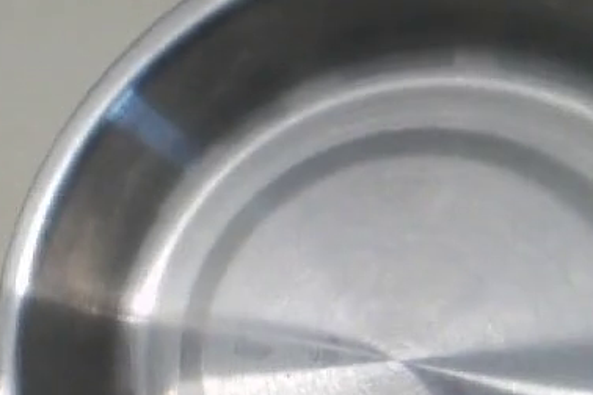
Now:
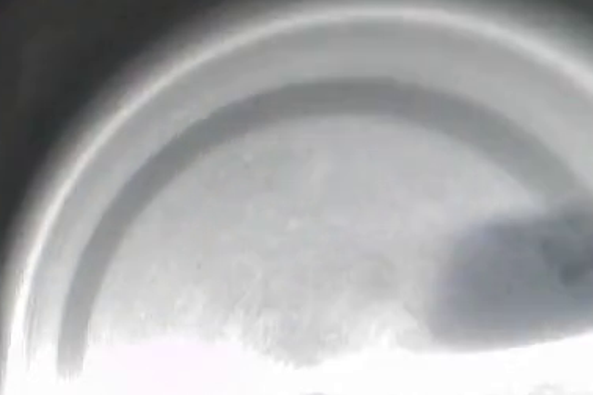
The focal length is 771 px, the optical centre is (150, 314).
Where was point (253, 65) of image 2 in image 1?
[408, 104]
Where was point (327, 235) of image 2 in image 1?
[437, 252]
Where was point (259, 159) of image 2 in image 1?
[395, 180]
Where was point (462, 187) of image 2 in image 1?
[556, 237]
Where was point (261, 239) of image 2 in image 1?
[382, 243]
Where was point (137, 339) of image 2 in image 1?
[259, 301]
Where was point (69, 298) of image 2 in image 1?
[210, 257]
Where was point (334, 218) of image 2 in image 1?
[447, 240]
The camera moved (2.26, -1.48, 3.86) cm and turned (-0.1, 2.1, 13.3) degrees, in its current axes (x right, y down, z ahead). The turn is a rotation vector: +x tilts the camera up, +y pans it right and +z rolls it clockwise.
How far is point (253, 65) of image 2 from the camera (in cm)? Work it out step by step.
Same point in image 1: (408, 104)
Lens distortion: small
Without the rotation = (408, 104) rotated by (0.1, -2.1, -13.3) degrees = (323, 55)
Shift in x = 323 - 253 = 70 px
Pixels from centre = 323 - 150 = 173 px
Depth = (focal length * move right - pixels from centre * move ahead) / shift = (771 * 2.26 - 173 * 3.86) / 70 = (1742.46 - 667.78) / 70 = 1074.68 / 70 = 15.4 cm
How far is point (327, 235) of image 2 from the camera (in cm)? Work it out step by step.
Same point in image 1: (437, 252)
Lens distortion: small
Without the rotation = (437, 252) rotated by (0.1, -2.1, -13.3) degrees = (384, 191)
Shift in x = 384 - 327 = 57 px
Pixels from centre = 384 - 150 = 234 px
Depth = (focal length * move right - pixels from centre * move ahead) / shift = (771 * 2.26 - 234 * 3.86) / 57 = (1742.46 - 903.24) / 57 = 839.22 / 57 = 14.7 cm
